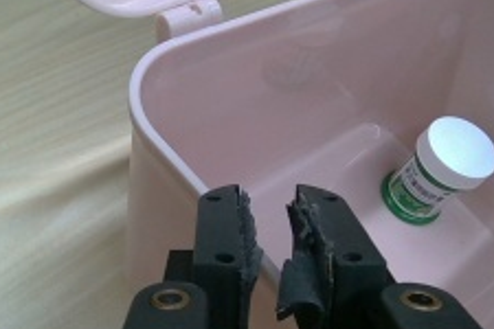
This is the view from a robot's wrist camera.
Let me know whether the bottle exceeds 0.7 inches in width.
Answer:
Yes.
